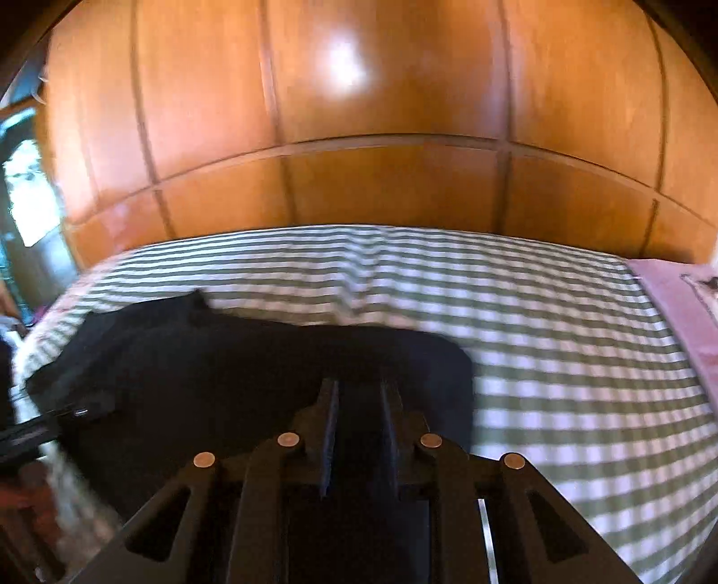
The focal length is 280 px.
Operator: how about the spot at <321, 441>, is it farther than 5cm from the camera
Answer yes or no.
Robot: Yes.
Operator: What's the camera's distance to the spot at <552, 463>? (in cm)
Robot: That's 13.6cm.
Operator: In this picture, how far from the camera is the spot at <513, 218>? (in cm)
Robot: That's 41.9cm.
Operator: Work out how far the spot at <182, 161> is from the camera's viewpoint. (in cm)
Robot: Roughly 46.1cm from the viewpoint.
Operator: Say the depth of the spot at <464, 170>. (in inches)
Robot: That's 15.5in.
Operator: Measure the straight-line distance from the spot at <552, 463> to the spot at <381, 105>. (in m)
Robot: They're about 0.493m apart.
